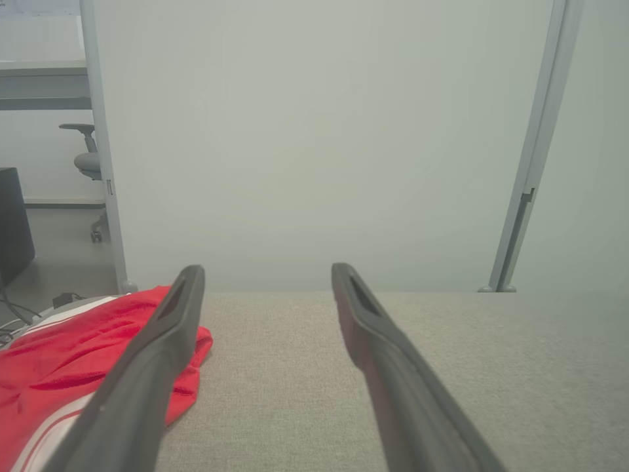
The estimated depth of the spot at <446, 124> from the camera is 0.766 m.
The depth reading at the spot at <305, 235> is 0.801 m.
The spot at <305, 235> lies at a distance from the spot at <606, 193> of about 0.751 m.
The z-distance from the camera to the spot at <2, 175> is 1.202 m.
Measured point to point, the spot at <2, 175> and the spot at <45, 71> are 0.927 m apart.
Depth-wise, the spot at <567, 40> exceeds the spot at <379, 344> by 0.665 m.
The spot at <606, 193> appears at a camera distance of 0.864 m.
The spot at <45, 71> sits 0.644 m from the camera.
